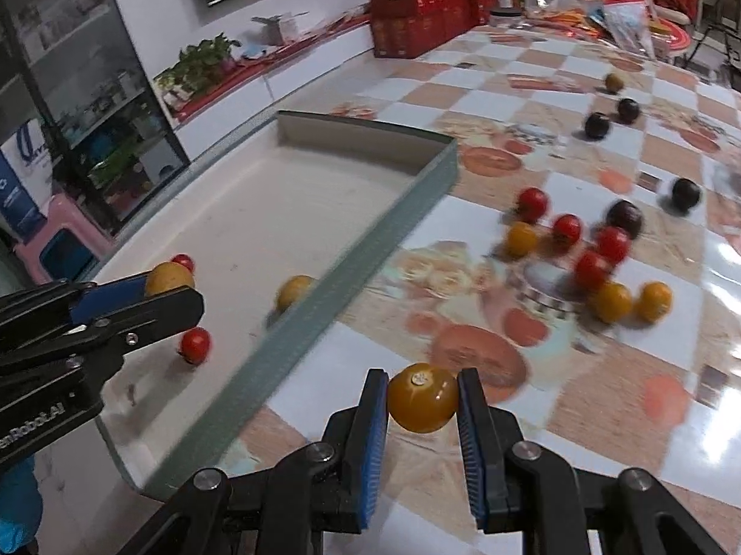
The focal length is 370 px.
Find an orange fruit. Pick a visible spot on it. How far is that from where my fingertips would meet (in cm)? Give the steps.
Where the fingertips would meet: pixel (423, 391), depth ~ 12.9 cm
Orange fruit: pixel (424, 394), depth ~ 10.7 cm
Forward = object depth - fingertip depth = 10.7 - 12.9 = -2.2 cm
Right of the fingertips ~ 0.0 cm
Down from the fingertips ~ -0.5 cm
Total distance = sqrt(forward**2 + right**2 + down**2) = sqrt((-2.2)**2 + 0.0**2 + (-0.5)**2) = 2.3 cm
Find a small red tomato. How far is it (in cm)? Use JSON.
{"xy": [194, 345], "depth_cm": 17.9}
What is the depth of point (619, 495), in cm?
6.3
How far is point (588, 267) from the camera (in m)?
0.19
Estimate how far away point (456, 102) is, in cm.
36.0
